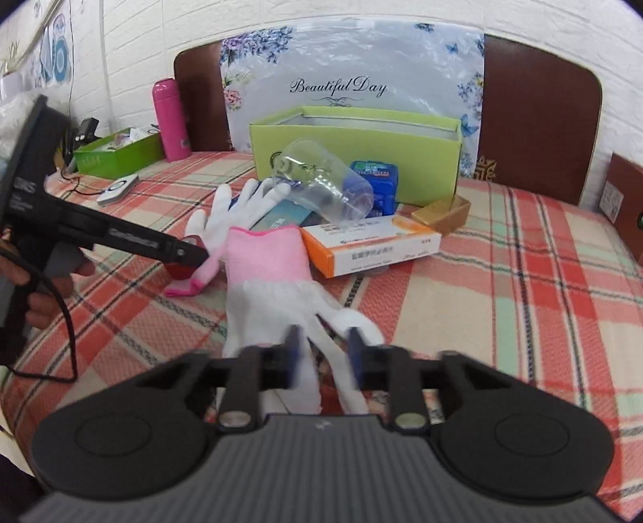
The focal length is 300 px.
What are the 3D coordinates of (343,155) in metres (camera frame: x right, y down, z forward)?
(0.026, -0.127, 0.347)

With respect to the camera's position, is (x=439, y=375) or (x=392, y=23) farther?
(x=392, y=23)

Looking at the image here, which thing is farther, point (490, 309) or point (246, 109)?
point (246, 109)

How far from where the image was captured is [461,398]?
6.1 cm

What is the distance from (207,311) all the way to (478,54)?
1.585 ft

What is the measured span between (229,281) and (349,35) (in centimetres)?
42.6

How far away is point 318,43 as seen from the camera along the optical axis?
40.3 cm

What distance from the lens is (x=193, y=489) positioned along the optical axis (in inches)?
1.36

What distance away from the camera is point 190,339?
205mm

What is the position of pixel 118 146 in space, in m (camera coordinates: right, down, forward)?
(-0.528, -0.295, 0.603)

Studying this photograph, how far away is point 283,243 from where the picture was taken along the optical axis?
233mm

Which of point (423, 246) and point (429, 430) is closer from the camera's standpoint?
point (429, 430)

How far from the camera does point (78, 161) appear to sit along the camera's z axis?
0.589 metres

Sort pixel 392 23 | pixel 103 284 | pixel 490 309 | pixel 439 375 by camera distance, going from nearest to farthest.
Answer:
pixel 439 375
pixel 490 309
pixel 103 284
pixel 392 23

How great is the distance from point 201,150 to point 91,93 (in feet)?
2.108

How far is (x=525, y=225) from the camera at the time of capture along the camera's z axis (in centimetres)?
31.0

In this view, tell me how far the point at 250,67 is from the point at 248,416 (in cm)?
58.4

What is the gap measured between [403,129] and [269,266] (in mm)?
350

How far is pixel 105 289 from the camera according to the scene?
25.2cm

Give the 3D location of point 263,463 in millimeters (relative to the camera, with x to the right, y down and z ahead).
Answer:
(-10, 36, 43)

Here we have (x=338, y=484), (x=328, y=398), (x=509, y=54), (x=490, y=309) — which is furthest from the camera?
(x=509, y=54)

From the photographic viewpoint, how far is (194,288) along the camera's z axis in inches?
9.53

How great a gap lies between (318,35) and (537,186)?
0.442m
